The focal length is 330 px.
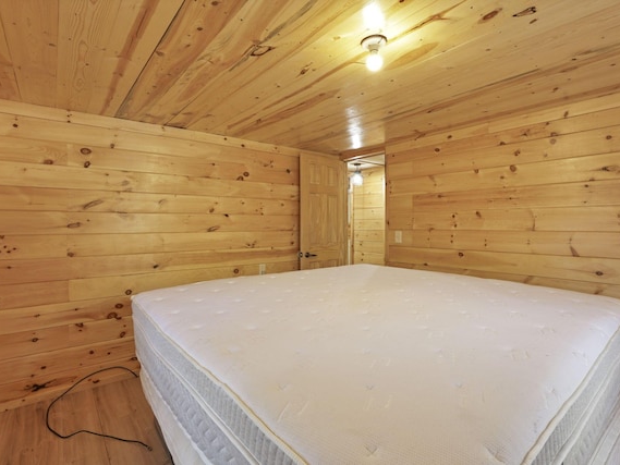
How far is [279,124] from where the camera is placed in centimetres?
271

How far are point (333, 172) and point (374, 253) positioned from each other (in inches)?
81.3

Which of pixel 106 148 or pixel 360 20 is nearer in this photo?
pixel 360 20

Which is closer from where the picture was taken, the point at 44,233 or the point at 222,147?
the point at 44,233

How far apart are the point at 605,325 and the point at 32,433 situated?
2.95 metres

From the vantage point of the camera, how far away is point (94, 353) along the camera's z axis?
2497 mm

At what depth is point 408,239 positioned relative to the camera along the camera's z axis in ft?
10.5

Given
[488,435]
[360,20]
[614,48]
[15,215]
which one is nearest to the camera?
[488,435]

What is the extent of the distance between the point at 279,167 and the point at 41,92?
1942 millimetres

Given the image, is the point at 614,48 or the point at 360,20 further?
the point at 614,48

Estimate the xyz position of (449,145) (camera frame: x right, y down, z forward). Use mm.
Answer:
(1201, -751, 2867)

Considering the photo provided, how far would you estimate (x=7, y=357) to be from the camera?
2201 millimetres

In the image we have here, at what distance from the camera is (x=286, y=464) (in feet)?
2.12

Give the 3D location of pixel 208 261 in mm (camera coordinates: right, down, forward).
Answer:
(-912, 265, 3002)

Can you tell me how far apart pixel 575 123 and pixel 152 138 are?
3.05m

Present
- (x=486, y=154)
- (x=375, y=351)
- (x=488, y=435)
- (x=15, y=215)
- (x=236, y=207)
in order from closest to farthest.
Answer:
(x=488, y=435) < (x=375, y=351) < (x=15, y=215) < (x=486, y=154) < (x=236, y=207)

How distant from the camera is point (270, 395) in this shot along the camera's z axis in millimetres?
799

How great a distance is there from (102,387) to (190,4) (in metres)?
2.59

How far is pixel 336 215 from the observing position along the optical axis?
12.6 feet

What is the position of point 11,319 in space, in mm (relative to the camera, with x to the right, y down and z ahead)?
(-1974, 576, 2206)

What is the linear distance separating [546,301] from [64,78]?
2801 millimetres

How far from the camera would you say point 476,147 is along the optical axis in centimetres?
269

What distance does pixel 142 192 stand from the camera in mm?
2658
